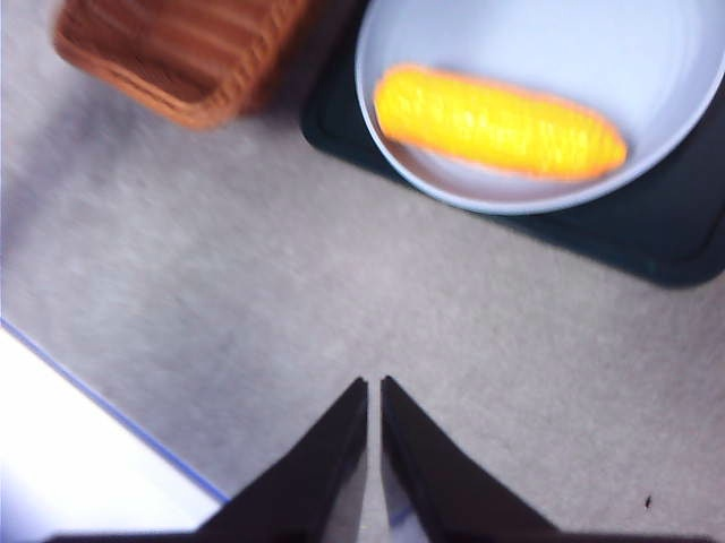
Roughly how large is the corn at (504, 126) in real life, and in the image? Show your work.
True size ≈ 13.6 cm
Edges: (375, 93), (626, 158)
Size in the image = √((626 - 375)² + (158 - 93)²) = 259 px
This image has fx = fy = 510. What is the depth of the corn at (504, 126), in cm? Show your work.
Distance from the camera = focal length · true size / size in the image = 510 · 13.6 / 259 = 26.8 cm
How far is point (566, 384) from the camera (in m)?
0.27
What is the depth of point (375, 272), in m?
0.32
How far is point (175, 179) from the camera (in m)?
0.38
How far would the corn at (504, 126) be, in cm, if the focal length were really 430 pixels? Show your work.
Distance from the camera = focal length · true size / size in the image = 430 · 13.6 / 259 = 22.6 cm
